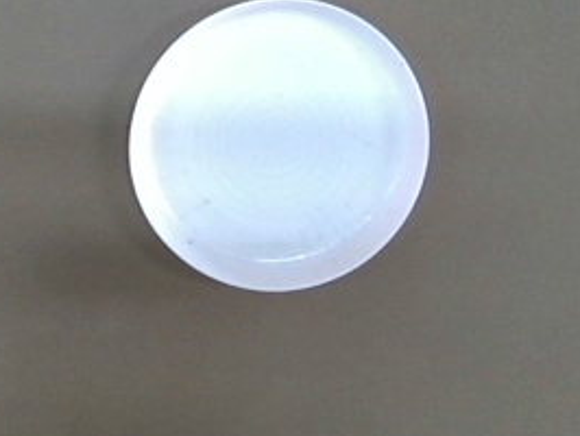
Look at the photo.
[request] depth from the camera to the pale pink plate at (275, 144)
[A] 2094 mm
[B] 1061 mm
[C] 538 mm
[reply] C
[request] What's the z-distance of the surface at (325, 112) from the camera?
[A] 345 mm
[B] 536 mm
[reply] B
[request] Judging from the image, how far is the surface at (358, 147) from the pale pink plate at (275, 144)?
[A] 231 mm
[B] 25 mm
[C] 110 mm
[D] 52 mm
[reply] D
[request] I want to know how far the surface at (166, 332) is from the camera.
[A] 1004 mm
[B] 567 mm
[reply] B
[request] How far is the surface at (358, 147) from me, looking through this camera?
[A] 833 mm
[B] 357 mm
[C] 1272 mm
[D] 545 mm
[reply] D
